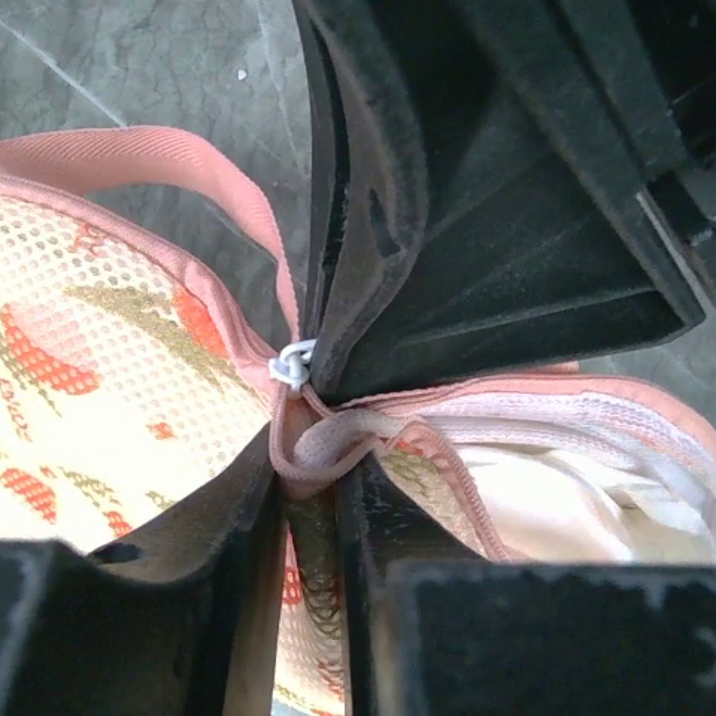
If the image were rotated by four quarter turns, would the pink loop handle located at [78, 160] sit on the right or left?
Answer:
left
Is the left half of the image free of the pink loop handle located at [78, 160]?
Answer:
no
